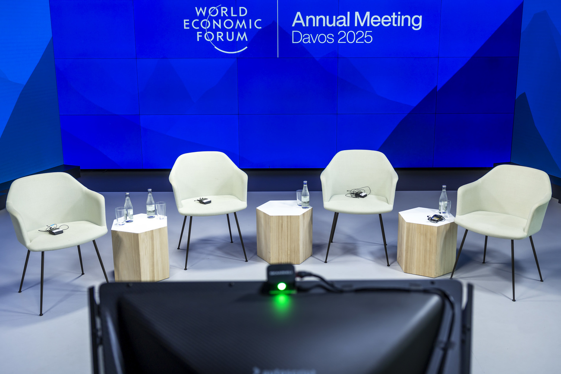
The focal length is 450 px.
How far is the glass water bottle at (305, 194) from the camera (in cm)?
402.0
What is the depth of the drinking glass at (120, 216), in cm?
359.2
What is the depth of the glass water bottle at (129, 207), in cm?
362.9
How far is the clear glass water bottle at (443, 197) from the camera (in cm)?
381.6
